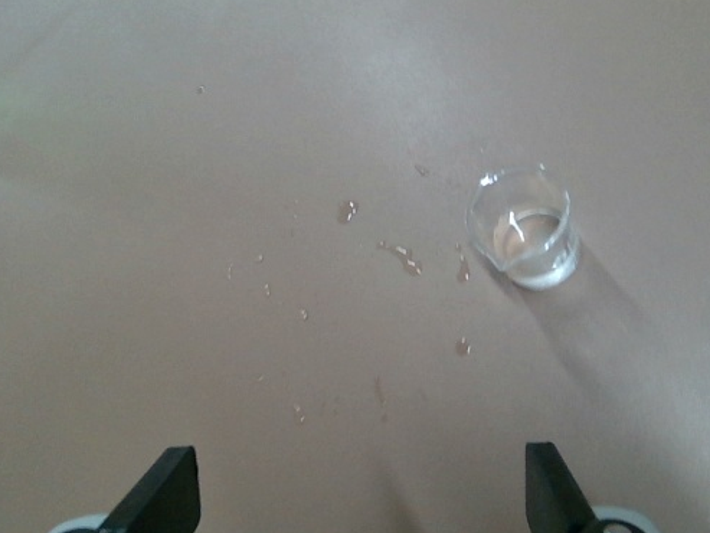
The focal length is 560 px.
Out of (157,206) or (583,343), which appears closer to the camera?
(583,343)

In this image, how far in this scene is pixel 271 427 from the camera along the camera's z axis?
1.171ft

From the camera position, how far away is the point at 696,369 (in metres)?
0.252

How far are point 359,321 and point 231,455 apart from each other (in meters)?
0.119

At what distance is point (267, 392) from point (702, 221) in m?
0.273

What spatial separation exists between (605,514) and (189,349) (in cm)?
28.9

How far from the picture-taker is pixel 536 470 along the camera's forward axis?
0.136 meters

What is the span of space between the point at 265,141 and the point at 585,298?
0.899 ft

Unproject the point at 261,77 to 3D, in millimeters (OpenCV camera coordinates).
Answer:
(-79, -160, 474)

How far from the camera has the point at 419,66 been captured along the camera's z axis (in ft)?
1.291

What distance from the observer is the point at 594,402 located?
270mm

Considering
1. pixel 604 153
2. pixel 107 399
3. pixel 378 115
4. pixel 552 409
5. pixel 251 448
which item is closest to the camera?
pixel 552 409

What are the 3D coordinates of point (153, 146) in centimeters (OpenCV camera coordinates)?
(-18.1, -10.9, 51.3)

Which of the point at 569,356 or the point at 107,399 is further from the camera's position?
the point at 107,399

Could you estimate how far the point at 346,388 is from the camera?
0.340 metres

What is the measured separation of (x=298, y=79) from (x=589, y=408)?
32.9 centimetres

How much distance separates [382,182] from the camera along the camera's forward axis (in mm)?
376

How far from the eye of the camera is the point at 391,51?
41.2 centimetres

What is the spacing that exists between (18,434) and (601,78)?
0.509 metres

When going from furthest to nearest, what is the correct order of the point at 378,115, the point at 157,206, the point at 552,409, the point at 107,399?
1. the point at 157,206
2. the point at 107,399
3. the point at 378,115
4. the point at 552,409

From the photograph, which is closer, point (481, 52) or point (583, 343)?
point (583, 343)

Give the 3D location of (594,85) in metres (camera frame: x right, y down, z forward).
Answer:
(0.145, -0.110, 0.322)

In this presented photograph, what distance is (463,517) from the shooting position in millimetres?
283
